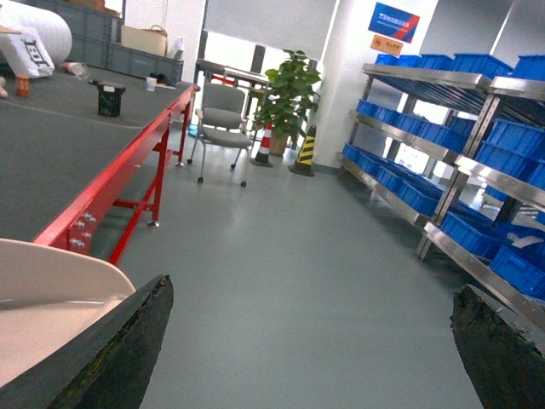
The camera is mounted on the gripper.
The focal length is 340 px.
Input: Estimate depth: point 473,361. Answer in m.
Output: 0.088 m
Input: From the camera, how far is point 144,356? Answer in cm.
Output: 8.4 cm
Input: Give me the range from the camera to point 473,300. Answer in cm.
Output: 8.9 cm
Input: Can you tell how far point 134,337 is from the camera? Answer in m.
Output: 0.078 m
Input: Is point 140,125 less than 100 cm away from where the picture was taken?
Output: No
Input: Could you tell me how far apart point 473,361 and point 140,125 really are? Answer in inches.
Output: 66.4 in
